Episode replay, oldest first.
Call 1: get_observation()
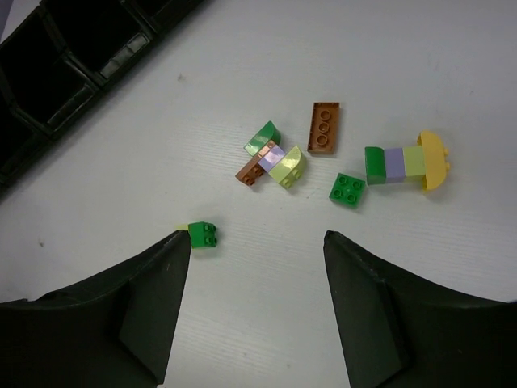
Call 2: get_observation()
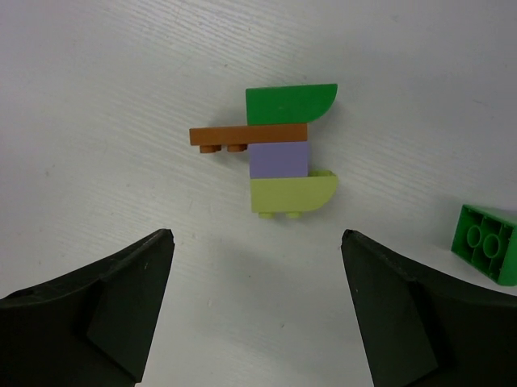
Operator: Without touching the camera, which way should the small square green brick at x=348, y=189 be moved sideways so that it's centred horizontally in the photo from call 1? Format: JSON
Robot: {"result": "left"}
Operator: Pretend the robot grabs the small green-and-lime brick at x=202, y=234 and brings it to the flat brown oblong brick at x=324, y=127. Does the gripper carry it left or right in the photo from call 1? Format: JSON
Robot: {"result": "right"}
